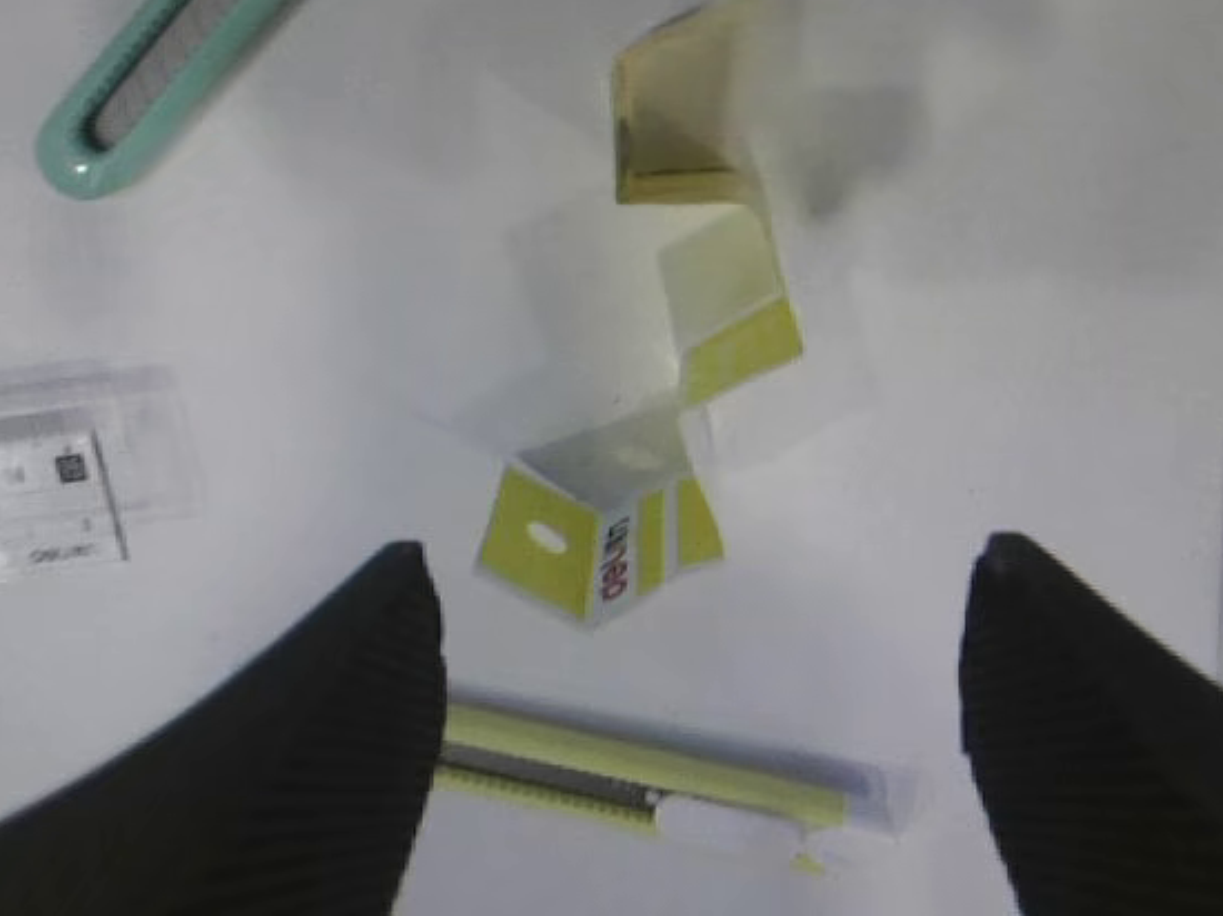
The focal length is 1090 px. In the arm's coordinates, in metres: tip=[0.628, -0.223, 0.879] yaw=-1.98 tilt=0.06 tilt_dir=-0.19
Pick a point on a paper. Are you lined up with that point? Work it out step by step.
Paper: pixel (681, 316)
Spot straight below the gripper: (692, 382)
Error right in the image: about -0.002 m
Error up in the image: about 0.000 m
Image right, in the arm's axes = (cos(yaw), sin(yaw)) = (cos(-1.98), sin(-1.98)) = (-0.398, -0.917)
Image up, in the arm's axes = (-sin(yaw), cos(yaw)) = (0.917, -0.398)
Move = error right * image right + error up * image up = -0.002 * (-0.398, -0.917) + 0.000 * (0.917, -0.398) = (0.001, 0.002) m
New position = tip + move = (0.628, -0.223) + (0.001, 0.002) = (0.629, -0.221) m
Length of the move = sqrt(0.001^2 + 0.002^2) = 0.002 m
Lined up (within 0.02 m)? 0.002 < 0.02, so yes
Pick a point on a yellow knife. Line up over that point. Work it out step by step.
Yellow knife: pixel (659, 785)
Spot straight below the gripper: (692, 382)
Error right in the image: about -0.006 m
Error up in the image: about -0.089 m
Image right, in the arm's axes = (cos(yaw), sin(yaw)) = (cos(-1.98), sin(-1.98)) = (-0.398, -0.917)
Image up, in the arm's axes = (-sin(yaw), cos(yaw)) = (0.917, -0.398)
Move = error right * image right + error up * image up = -0.006 * (-0.398, -0.917) + (-0.089) * (0.917, -0.398) = (-0.079, 0.041) m
New position = tip + move = (0.628, -0.223) + (-0.079, 0.041) = (0.549, -0.182) m
Length of the move = sqrt((-0.079)^2 + 0.041^2) = 0.089 m
Lined up before moving (within 0.02 m)? 0.089 >= 0.02, so no
